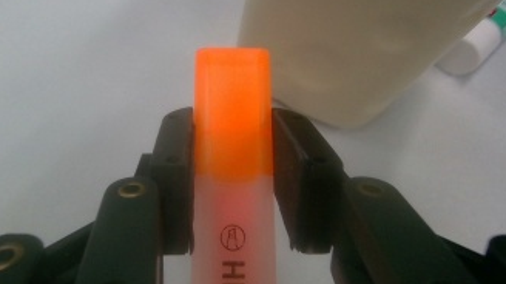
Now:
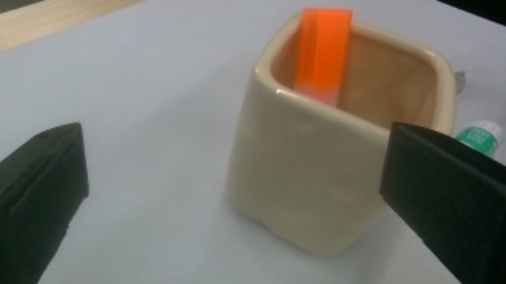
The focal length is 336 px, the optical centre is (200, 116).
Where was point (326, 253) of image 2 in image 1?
[353, 126]
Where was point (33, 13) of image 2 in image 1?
out of view
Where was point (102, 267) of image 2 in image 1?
[110, 162]
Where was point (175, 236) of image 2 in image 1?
hidden
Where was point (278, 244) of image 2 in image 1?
hidden
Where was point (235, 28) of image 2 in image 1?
out of view
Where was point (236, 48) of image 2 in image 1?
out of view
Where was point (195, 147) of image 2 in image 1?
[196, 28]
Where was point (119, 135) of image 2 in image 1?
[107, 21]
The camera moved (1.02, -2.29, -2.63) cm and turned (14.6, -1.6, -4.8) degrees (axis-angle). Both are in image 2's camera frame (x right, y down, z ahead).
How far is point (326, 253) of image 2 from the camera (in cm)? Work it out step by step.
In image 1: (353, 126)
Lens distortion: small
Corrected for the turn = (353, 126) rotated by (-14.6, 1.6, 4.8) degrees = (367, 229)
Parallax in x = 367 − 326 = 41 px
Pixels from centre = 367 − 200 = 167 px
Depth = (focal length × move right − pixels from centre × move ahead) ÷ parallax = (336 × 1.02 − 167 × (-2.63)) ÷ 41 = (342.72 − (-439.21)) ÷ 41 = 781.93 ÷ 41 = 19.1 cm
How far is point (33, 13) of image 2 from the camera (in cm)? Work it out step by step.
In image 1: out of view, so can't triangulate
Estimated depth ≈ 39.1 cm
